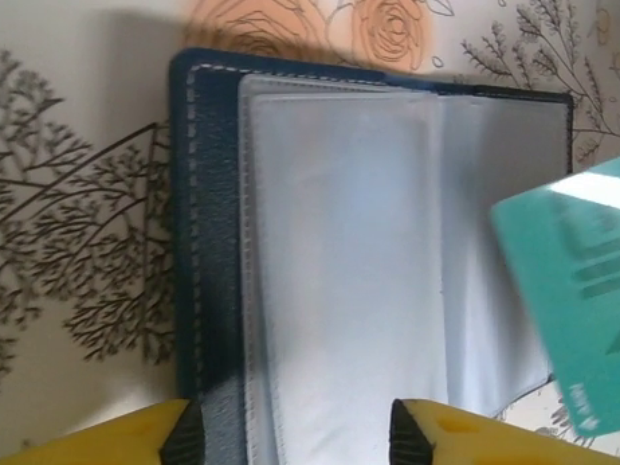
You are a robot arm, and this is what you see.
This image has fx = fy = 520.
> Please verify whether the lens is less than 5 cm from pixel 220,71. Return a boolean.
false
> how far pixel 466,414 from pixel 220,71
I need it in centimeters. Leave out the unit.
7.2
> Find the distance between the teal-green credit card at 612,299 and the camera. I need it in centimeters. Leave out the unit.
14.3
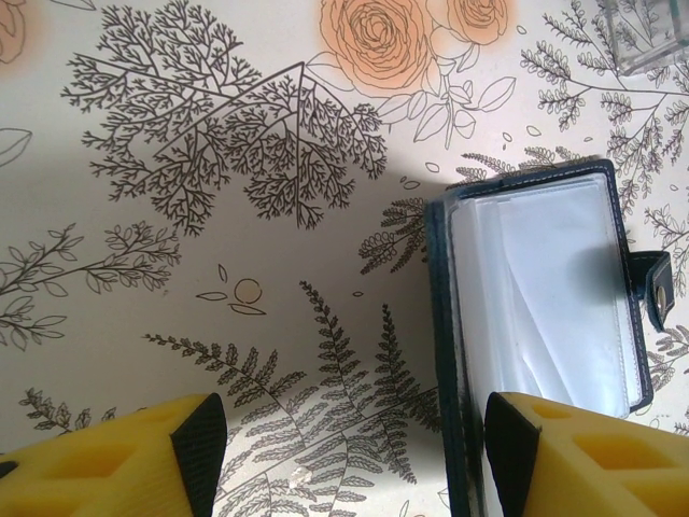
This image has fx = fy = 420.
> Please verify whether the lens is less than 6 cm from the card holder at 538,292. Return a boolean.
false
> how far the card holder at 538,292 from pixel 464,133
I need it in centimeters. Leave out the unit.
6.1
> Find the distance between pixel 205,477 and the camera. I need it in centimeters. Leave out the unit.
8.2
